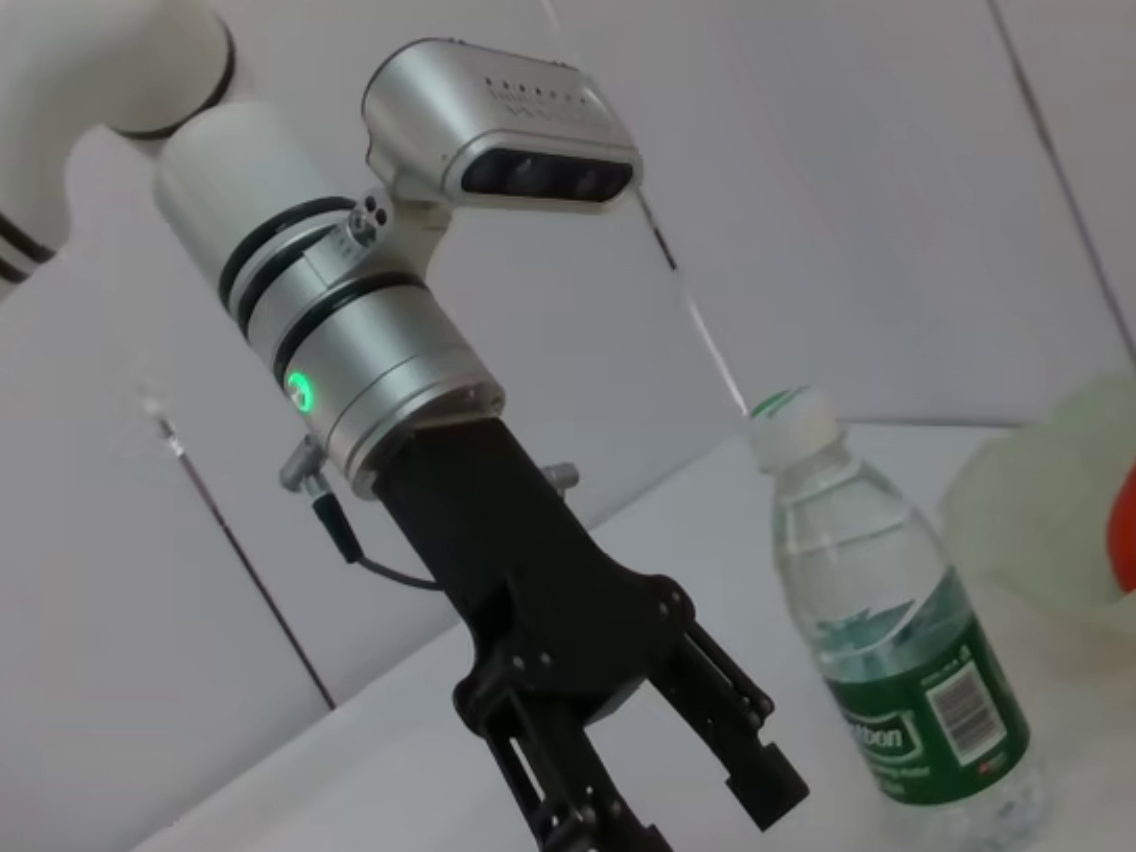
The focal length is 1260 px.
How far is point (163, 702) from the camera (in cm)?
88.3
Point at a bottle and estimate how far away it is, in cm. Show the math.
Position in the image: (876, 596)
Endpoints: (817, 659), (963, 587)
Apparent size = √((963 - 817)² + (659 - 587)²) = 163 px
Physical size ≈ 5.7 cm
Distance from the camera = focal length × physical size / apparent size = 1260 × 5.7 / 163 = 44.1 cm
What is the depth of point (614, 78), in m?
0.959
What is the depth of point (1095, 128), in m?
0.633
